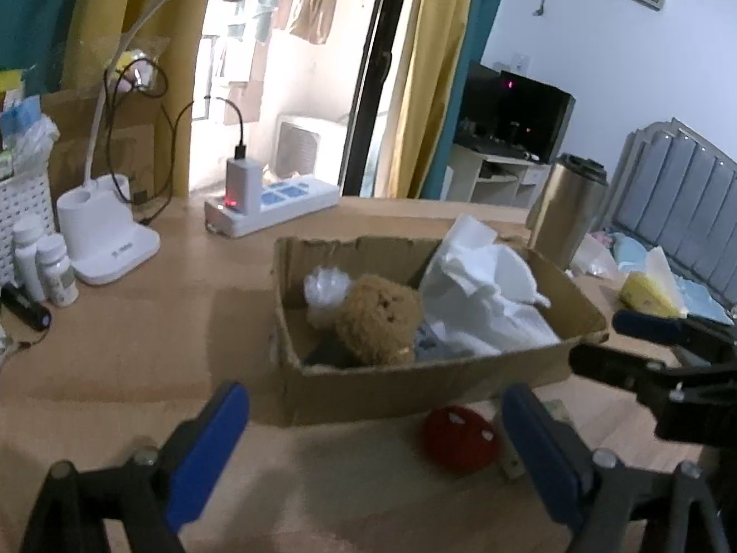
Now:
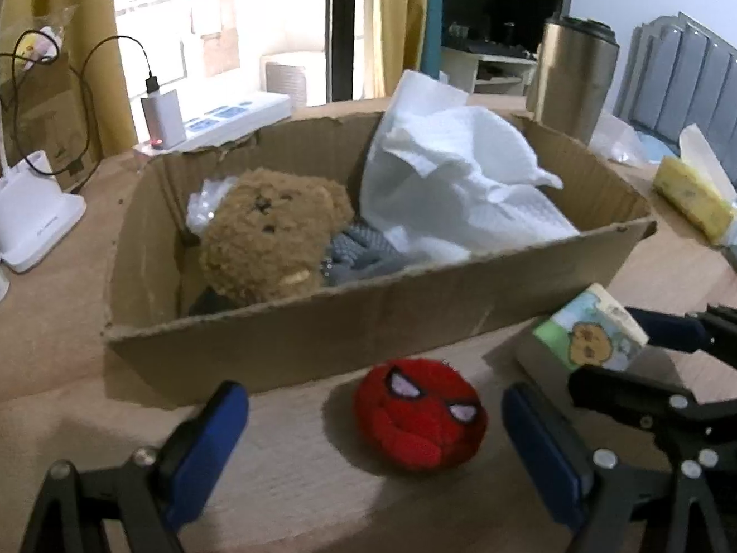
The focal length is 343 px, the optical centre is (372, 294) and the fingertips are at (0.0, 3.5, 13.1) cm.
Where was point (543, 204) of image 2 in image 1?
[536, 317]
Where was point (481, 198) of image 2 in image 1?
[499, 311]
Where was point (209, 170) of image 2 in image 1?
[318, 258]
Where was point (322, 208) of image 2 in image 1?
[414, 309]
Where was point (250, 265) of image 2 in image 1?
[382, 340]
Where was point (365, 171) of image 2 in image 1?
[423, 279]
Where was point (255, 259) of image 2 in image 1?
[384, 337]
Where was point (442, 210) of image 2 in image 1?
[474, 317]
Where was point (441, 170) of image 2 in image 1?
[478, 291]
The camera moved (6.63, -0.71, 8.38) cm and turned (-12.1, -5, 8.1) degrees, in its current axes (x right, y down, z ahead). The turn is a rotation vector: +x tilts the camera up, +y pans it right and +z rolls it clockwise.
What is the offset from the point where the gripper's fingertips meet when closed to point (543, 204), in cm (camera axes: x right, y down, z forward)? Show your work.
Same point in image 1: (536, 317)
Lens distortion: too large to triangulate
Depth ~ 16.1 cm
Right of the camera ~ 9.1 cm
Down from the camera ~ -4.8 cm
From the fingertips = (right, down, depth) - fingertips = (9.1, -4.8, 16.1) - (0.0, 3.5, 13.1) = (9.1, -8.3, 3.0) cm
Would the fingertips close on that exact spot? no
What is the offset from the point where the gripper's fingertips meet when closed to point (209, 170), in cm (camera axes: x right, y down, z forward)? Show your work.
Same point in image 1: (318, 258)
Lens distortion: too large to triangulate
Depth ~ 16.9 cm
Right of the camera ~ -9.2 cm
Down from the camera ~ -7.0 cm
From the fingertips = (right, down, depth) - fingertips = (-9.2, -7.0, 16.9) - (0.0, 3.5, 13.1) = (-9.2, -10.5, 3.8) cm
Would the fingertips close on that exact spot? no
